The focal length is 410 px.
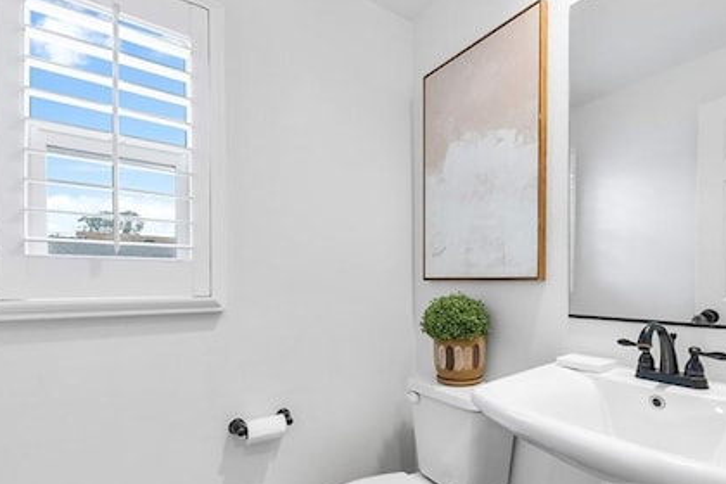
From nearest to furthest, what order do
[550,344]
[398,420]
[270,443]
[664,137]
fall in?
[664,137] → [550,344] → [270,443] → [398,420]

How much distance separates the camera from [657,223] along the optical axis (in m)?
0.98

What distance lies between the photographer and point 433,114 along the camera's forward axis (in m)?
1.76

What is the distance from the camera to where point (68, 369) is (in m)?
1.22

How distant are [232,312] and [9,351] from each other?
546mm

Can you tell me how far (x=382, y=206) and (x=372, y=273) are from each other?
0.30 m

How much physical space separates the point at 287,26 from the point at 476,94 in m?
0.74

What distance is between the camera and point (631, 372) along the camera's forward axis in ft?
3.04

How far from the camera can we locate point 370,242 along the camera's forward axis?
176cm

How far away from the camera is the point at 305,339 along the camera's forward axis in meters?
1.57

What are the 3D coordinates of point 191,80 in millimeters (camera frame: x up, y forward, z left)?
(497, 1448, 521)

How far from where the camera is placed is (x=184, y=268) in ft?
4.53

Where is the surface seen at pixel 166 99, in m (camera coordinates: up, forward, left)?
(0.42, 1.40, 0.57)

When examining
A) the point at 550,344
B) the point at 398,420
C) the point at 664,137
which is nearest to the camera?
the point at 664,137

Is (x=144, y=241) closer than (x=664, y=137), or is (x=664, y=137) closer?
(x=664, y=137)

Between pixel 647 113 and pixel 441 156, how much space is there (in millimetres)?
777

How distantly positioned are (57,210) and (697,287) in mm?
1650

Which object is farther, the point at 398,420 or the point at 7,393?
the point at 398,420

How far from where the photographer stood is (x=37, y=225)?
1.21 m

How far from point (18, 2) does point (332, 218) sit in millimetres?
1007

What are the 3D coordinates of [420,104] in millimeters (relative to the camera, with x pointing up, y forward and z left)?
(603, 1888, -282)

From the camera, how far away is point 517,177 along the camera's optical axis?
4.42ft

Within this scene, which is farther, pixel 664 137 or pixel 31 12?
pixel 31 12
